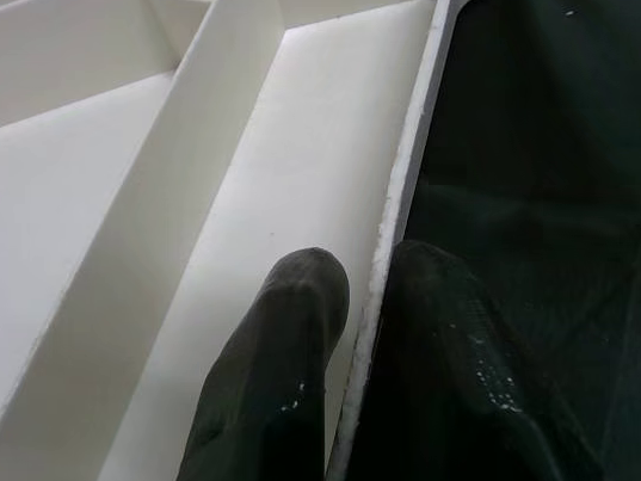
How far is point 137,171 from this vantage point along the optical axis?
14.9cm

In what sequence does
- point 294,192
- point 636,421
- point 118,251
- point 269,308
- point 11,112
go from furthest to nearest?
1. point 11,112
2. point 294,192
3. point 118,251
4. point 636,421
5. point 269,308

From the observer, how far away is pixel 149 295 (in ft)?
0.427

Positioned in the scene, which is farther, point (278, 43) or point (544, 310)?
point (278, 43)

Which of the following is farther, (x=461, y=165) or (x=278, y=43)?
(x=278, y=43)

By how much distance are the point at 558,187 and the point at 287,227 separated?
7.6 centimetres

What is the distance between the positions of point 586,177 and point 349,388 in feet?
0.288

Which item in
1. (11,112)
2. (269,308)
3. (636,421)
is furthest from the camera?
(11,112)

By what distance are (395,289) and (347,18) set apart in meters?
0.137

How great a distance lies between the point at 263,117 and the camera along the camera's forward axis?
0.572 feet

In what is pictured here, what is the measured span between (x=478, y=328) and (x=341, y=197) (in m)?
0.088

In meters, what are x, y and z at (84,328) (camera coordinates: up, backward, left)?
(-0.021, -0.115, 0.058)

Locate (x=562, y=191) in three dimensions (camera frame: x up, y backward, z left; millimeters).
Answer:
(13, -122, -62)

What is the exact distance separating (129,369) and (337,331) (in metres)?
0.071

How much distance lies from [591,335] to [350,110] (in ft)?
0.332

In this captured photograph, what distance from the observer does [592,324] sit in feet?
0.339

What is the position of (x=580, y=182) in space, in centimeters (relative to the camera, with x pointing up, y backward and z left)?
(1.5, -12.2, -6.7)

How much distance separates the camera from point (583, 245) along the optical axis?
0.114 meters

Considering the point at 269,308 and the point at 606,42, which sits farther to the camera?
the point at 606,42

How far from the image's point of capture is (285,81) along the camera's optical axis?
177 mm

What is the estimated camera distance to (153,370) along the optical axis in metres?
0.130

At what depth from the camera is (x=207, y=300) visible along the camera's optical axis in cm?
13.8

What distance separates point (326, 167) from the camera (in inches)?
6.12
